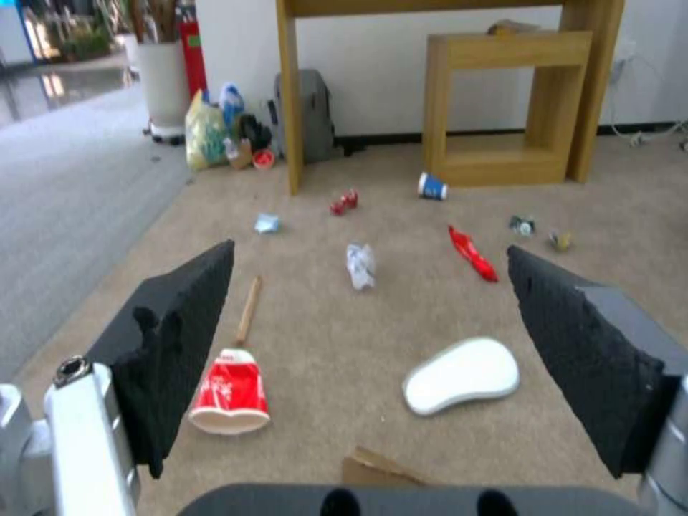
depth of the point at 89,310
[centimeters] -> 100.8 cm
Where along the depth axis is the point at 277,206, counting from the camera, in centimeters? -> 149.3 cm
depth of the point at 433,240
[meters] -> 1.224 m
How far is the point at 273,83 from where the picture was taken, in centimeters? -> 196.5 cm
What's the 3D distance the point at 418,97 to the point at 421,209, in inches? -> 33.6 in
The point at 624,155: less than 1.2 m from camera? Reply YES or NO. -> NO
